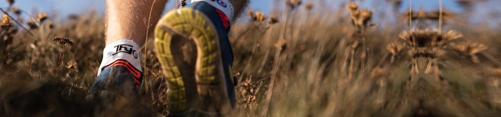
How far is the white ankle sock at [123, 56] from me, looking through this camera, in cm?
about 55.6cm
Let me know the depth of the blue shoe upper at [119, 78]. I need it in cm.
about 51.5cm
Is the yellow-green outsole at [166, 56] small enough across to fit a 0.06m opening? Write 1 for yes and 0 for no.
0
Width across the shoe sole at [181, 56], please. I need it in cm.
about 8.0cm
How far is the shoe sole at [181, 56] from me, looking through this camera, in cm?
about 44.3cm
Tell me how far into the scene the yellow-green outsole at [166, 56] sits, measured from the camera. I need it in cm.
about 43.9cm
